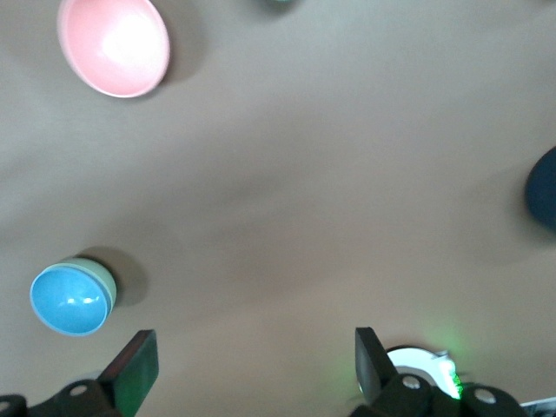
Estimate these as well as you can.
### depth of pixel <351, 54>
Tell me briefly.
Looks like 45.7 centimeters.

### depth of pixel <541, 351>
Tell me briefly.
Looks like 65.3 centimeters.

### depth of pixel <104, 329>
Tell me briefly.
Looks like 69.1 centimeters.

### depth of pixel <474, 236>
Tell me briefly.
Looks like 55.9 centimeters.

### depth of pixel <363, 127>
Tell me briefly.
Looks like 49.6 centimeters.

### depth of pixel <428, 268>
Tell me briefly.
Looks like 58.9 centimeters.

### Where along the depth axis is pixel <289, 192>, counting from the camera? Answer in a sentence.
The depth is 54.4 centimeters.

### How far does pixel <289, 192> sit from pixel <351, 54>? Answer in a sentence.
The distance is about 22.0 centimeters.

